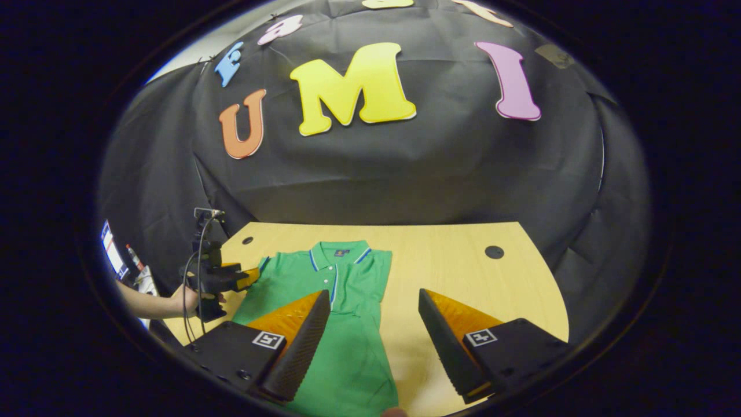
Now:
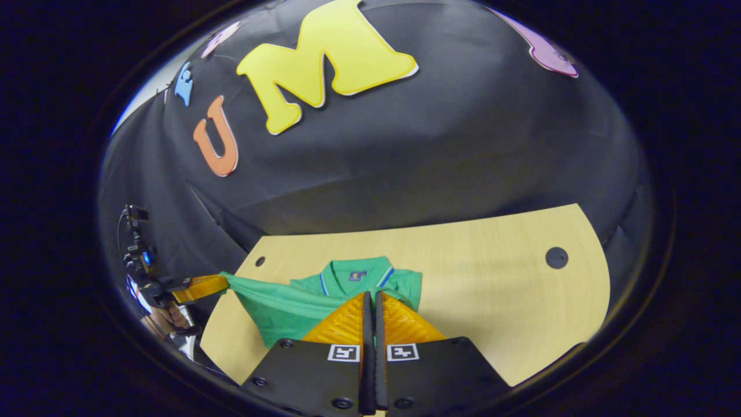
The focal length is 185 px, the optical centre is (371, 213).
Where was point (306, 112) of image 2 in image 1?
[334, 125]
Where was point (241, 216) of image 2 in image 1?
[237, 197]
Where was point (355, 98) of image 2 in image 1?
[371, 125]
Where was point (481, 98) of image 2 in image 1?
[450, 139]
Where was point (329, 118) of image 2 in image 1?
[349, 134]
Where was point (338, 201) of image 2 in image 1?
[335, 196]
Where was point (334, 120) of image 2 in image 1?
[352, 136]
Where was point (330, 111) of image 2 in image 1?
[351, 129]
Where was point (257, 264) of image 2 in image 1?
[244, 242]
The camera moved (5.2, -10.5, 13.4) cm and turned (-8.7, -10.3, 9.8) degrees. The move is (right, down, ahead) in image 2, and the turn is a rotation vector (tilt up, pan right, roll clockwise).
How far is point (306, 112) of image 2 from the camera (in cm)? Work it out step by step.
Match in image 1: (334, 125)
Lens distortion: too large to triangulate
Depth ≈ 29.1 cm
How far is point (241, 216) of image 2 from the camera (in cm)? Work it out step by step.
Match in image 1: (237, 197)
Lens distortion: too large to triangulate
Depth ≈ 63.2 cm
